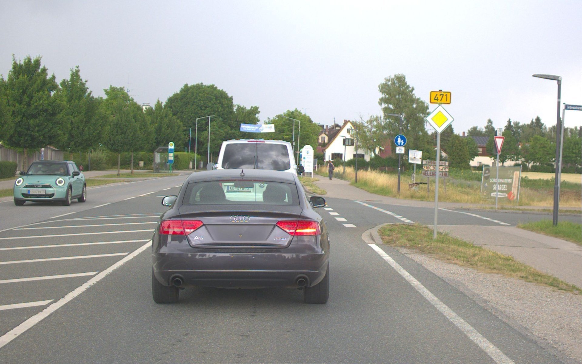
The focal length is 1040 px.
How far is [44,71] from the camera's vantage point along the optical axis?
5633 centimetres

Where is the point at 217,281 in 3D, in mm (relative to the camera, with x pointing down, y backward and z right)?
(955, -9706, -667)

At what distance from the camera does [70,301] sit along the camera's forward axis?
11.0 meters

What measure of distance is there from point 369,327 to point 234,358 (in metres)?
1.92

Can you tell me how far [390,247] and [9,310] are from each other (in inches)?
367

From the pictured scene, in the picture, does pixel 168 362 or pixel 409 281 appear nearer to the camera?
pixel 168 362

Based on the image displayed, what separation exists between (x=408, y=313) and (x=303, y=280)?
1309 millimetres

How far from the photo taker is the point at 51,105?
180 ft

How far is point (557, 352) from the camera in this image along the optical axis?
862 centimetres

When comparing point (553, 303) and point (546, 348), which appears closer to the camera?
point (546, 348)

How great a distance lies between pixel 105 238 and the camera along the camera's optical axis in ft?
64.0

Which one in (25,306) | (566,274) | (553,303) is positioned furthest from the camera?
(566,274)

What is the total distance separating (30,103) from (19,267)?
42.0m

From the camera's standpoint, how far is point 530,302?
11954 millimetres

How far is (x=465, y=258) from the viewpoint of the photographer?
54.6 feet

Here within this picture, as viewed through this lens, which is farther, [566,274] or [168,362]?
[566,274]

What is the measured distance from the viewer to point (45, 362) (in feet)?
25.3

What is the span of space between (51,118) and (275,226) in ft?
155

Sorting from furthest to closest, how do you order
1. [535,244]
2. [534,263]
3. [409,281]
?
[535,244] > [534,263] > [409,281]

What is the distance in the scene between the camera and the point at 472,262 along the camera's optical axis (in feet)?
53.2

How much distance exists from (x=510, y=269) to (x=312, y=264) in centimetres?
654

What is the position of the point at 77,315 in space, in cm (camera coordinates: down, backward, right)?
(131, -998, -203)

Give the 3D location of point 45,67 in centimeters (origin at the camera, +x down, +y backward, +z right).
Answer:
(-596, -5630, -1320)
